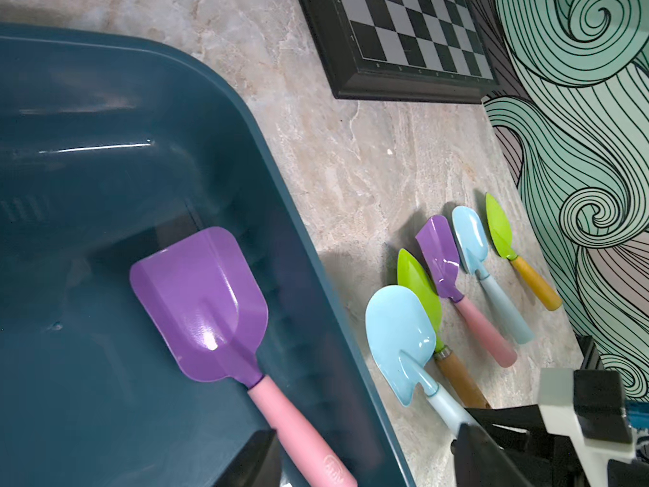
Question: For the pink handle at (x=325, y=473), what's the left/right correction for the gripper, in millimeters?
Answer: 28 mm left

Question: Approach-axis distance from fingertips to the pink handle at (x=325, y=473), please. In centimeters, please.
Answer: about 7.1 cm

